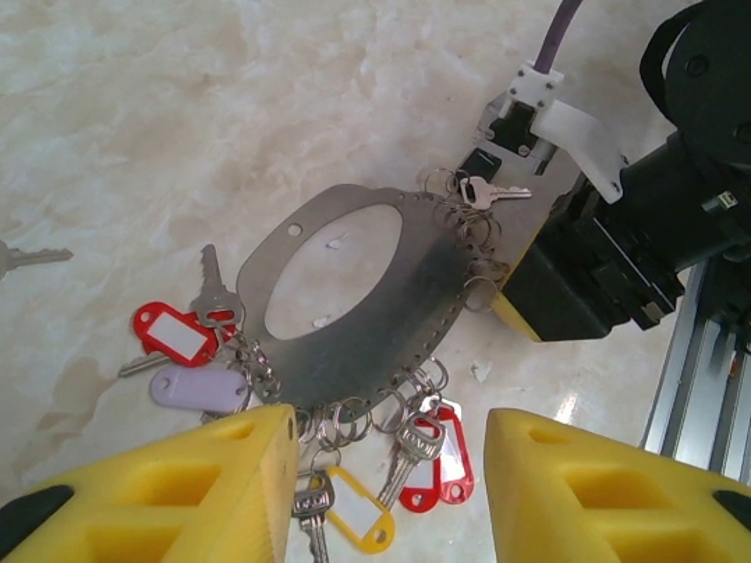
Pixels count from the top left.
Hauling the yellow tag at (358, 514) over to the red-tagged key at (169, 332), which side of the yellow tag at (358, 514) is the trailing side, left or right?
right
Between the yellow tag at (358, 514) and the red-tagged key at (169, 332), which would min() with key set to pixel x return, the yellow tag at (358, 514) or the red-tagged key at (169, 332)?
the red-tagged key
